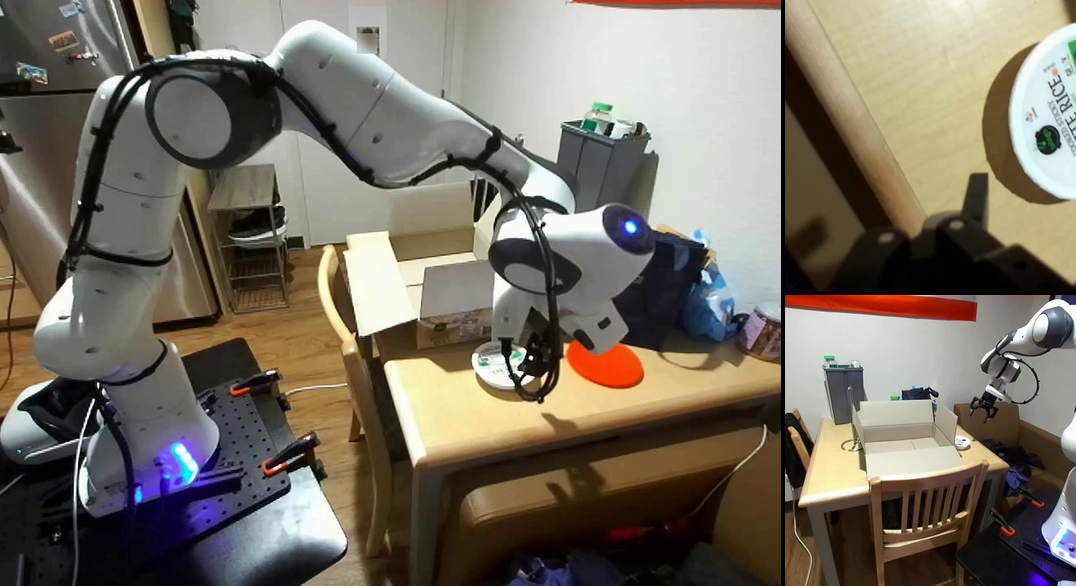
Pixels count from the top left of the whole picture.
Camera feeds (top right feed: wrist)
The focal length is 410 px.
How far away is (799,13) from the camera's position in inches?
10.83

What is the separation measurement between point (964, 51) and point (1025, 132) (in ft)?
0.248

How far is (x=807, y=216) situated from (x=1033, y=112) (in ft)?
0.755

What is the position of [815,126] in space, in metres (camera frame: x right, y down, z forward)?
(-0.097, -0.016, 0.377)

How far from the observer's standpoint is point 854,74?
11.46 inches

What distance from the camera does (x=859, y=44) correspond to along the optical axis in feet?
0.943

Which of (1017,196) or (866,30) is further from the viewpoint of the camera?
(1017,196)

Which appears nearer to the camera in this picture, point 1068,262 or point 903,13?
point 903,13

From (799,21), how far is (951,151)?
0.132m

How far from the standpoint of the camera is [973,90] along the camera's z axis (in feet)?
1.009

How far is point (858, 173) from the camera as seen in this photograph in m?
0.388

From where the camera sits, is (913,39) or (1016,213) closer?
(913,39)

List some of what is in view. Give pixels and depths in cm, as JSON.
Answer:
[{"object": "rice bowl", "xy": [1075, 112], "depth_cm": 30.4}]

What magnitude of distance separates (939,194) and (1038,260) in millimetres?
229

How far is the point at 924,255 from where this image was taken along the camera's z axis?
115 millimetres

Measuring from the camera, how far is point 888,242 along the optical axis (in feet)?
0.367

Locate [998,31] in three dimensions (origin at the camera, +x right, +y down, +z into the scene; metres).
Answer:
(0.051, -0.086, 0.302)

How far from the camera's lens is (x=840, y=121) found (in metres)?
0.294
